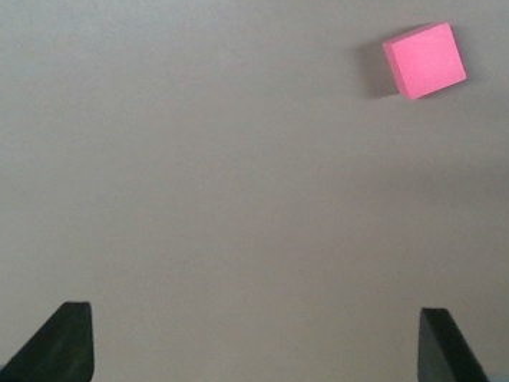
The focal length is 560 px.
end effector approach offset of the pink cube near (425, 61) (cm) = 39
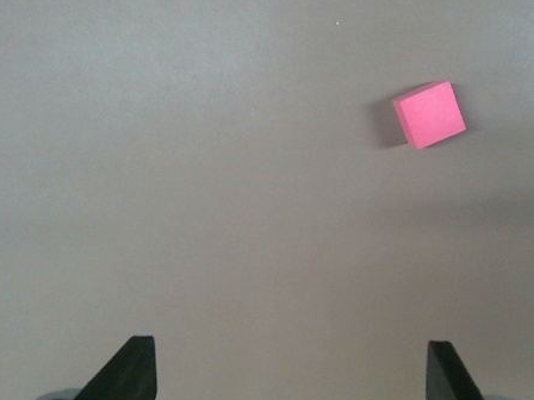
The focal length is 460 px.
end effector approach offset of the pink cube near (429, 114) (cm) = 37
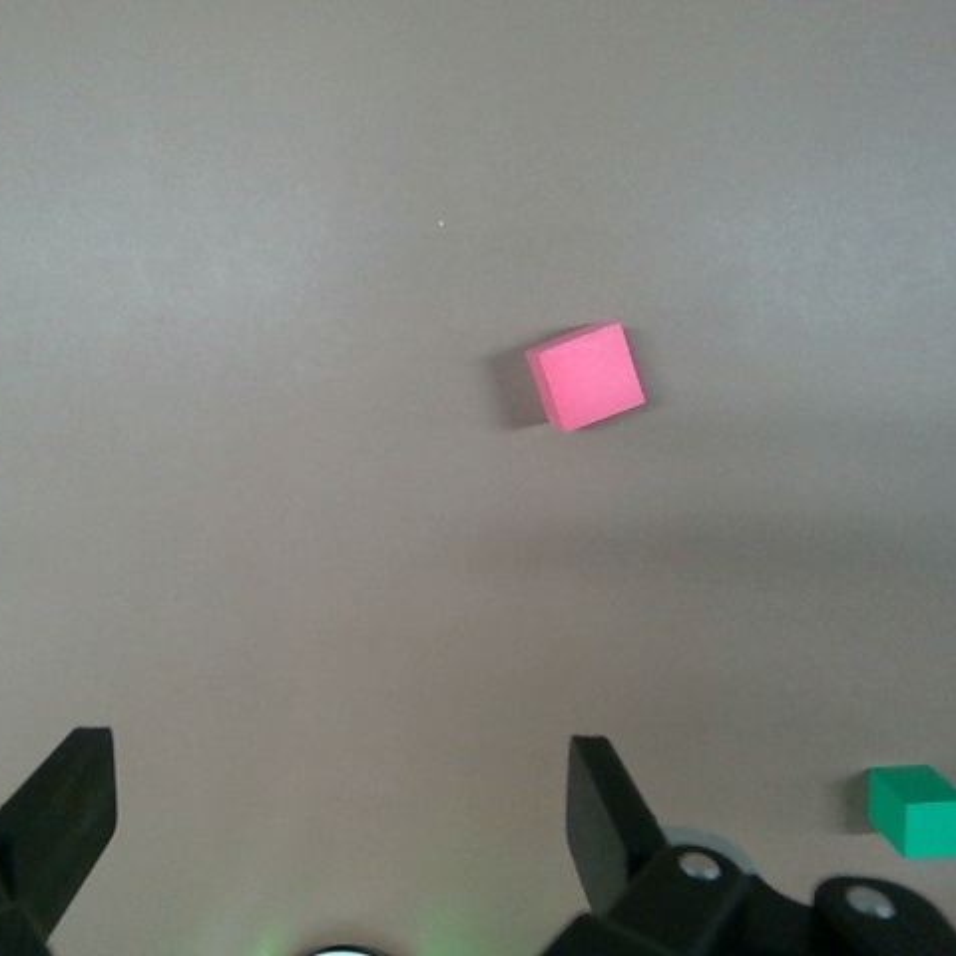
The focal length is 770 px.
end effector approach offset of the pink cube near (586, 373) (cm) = 38
